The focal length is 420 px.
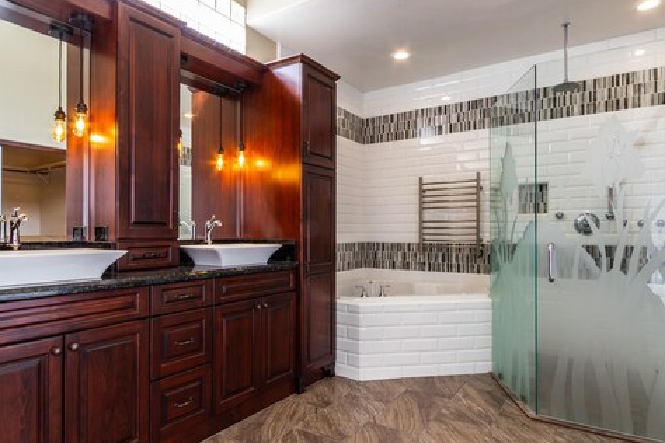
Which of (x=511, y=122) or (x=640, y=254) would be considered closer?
(x=640, y=254)

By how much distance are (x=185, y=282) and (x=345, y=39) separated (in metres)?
2.28

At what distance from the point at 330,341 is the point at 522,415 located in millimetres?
1321

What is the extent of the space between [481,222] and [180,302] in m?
2.81

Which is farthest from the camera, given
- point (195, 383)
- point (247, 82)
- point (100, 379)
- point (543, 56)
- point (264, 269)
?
point (543, 56)

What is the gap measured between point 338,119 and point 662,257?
107 inches

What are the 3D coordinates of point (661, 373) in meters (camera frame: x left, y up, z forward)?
(-1.71, -0.79, 2.26)

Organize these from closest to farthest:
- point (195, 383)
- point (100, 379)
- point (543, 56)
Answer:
point (100, 379), point (195, 383), point (543, 56)

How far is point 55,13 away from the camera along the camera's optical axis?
2.01 m

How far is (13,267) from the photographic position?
148 centimetres

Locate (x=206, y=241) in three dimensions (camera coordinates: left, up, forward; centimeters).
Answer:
(85, -14, 282)

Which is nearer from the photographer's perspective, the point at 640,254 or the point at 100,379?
the point at 100,379

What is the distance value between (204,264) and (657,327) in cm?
249

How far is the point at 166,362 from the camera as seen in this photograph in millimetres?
1959

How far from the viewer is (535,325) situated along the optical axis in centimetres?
261

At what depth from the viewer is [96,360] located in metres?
1.67

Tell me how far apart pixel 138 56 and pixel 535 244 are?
2.51 m

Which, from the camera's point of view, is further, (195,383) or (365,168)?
(365,168)

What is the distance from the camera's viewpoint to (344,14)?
2.94m

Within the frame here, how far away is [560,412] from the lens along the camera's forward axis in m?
2.46

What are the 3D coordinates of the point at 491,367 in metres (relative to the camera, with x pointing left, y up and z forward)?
(-1.21, -1.12, 3.27)

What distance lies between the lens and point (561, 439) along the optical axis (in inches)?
88.8

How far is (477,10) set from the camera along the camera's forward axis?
2.91 meters
